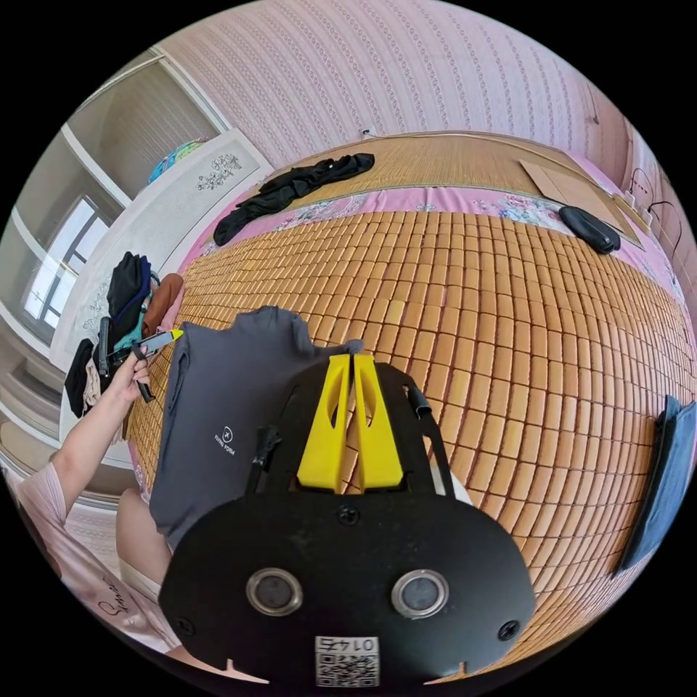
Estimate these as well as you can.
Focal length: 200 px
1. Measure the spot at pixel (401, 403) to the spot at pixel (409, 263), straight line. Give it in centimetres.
26.9 centimetres
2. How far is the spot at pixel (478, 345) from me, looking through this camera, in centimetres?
20.4 centimetres
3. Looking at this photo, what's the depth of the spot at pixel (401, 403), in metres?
0.084 metres
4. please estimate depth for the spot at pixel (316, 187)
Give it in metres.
0.567 metres
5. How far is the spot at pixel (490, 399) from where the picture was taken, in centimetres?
17.8 centimetres
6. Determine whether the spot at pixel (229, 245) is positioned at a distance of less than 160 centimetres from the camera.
Yes
